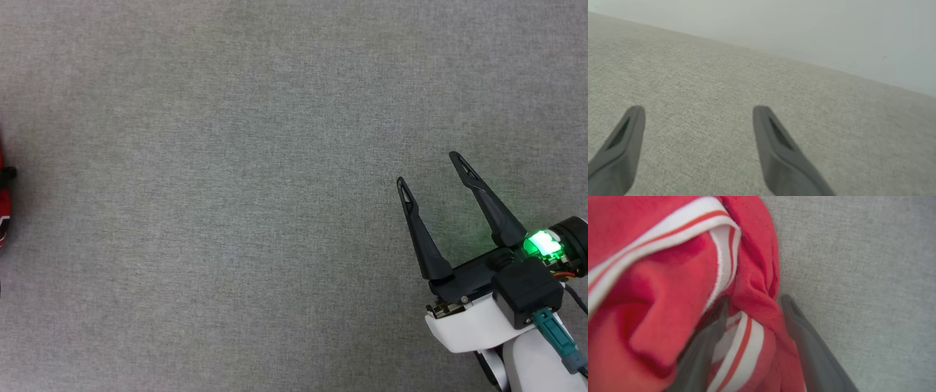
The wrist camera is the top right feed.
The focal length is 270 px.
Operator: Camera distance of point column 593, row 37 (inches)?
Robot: 11.8 in.
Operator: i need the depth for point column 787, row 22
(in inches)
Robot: 20.2 in.
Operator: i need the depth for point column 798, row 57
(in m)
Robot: 0.535 m.
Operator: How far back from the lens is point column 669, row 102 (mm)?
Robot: 206 mm.
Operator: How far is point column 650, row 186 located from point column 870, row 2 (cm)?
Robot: 43.8 cm.
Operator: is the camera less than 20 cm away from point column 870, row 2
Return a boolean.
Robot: False
